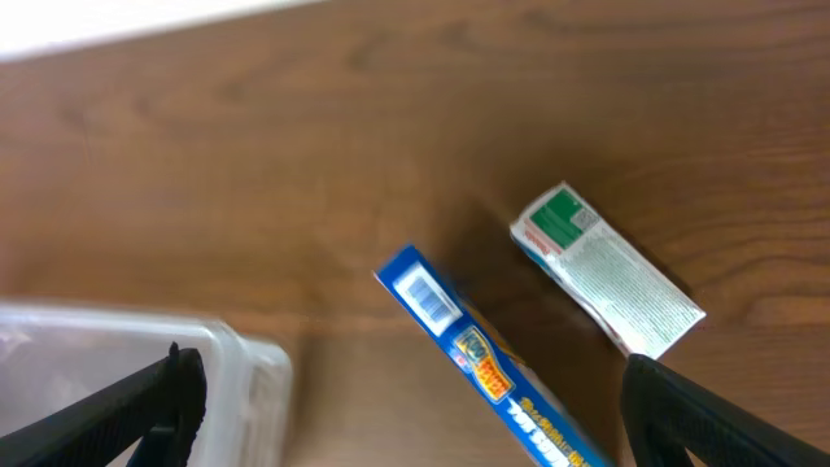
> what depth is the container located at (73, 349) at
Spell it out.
thirty-seven centimetres
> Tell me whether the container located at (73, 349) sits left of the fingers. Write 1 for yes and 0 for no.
1
